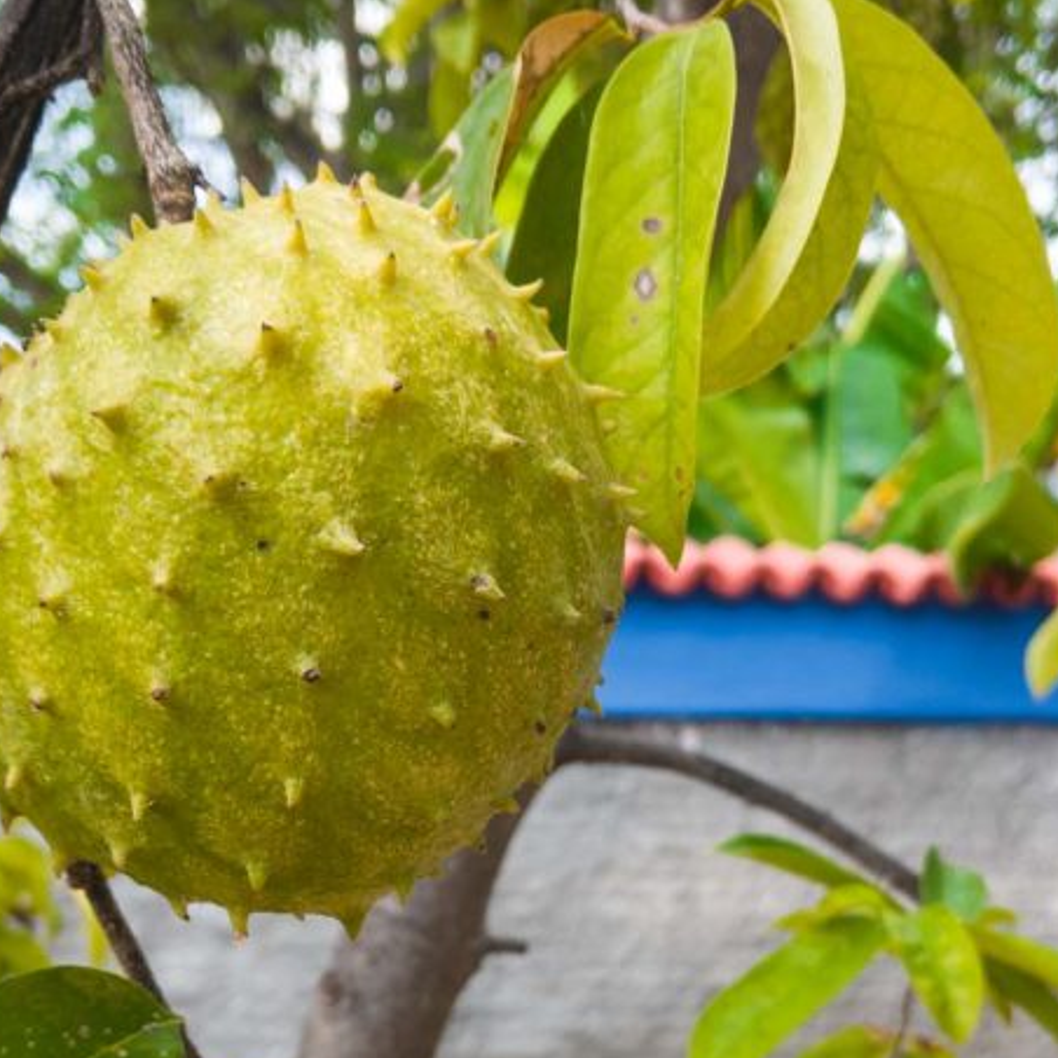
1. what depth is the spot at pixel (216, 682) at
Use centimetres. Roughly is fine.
73 cm.
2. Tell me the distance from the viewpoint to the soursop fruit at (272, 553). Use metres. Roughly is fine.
0.73 m.
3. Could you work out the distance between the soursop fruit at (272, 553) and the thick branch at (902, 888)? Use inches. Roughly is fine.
20 in.
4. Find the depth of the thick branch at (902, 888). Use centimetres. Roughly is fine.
118 cm.
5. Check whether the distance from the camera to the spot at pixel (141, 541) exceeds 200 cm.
No.
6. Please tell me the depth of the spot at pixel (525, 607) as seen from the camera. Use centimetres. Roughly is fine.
74 cm.
